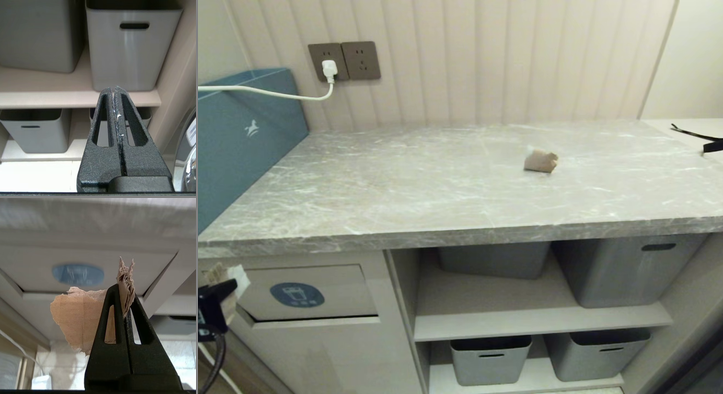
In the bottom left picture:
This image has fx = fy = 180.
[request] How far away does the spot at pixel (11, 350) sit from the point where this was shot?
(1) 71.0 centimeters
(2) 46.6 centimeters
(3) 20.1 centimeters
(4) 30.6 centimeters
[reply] 1
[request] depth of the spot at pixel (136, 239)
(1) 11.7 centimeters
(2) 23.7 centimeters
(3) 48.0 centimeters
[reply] 2
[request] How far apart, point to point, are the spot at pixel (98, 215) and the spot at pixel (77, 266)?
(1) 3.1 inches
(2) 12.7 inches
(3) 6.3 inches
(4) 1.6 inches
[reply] 3
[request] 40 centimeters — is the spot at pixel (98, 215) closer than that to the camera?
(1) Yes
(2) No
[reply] 1
